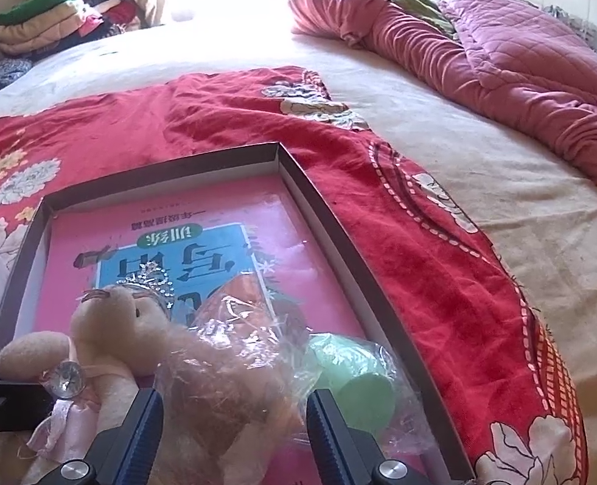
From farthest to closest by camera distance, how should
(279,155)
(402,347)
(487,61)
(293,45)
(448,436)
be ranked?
(293,45) → (487,61) → (279,155) → (402,347) → (448,436)

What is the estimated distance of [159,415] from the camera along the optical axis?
0.317ft

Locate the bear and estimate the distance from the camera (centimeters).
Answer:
[117, 321], 13.8 centimeters

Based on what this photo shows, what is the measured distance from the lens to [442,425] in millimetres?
145

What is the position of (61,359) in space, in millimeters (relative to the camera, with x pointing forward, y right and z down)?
(125, -95, 45)

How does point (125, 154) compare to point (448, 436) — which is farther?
point (125, 154)

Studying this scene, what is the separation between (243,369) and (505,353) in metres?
0.163

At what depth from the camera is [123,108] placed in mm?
540

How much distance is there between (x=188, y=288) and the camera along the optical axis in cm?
23.5

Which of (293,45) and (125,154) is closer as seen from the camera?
(125,154)

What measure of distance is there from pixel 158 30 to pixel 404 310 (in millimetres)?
1620

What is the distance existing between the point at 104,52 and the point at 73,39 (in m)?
0.608

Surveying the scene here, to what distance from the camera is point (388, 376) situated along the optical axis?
152 mm

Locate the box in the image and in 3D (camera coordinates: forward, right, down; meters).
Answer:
(159,167), at (0.313, -0.120, -0.070)

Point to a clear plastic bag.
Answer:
[227, 365]

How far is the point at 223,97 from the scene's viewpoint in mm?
505

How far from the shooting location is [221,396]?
0.113m

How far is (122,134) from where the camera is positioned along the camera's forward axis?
1.501ft

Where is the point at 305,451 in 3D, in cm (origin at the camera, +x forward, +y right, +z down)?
(15.7, 0.6, 9.7)
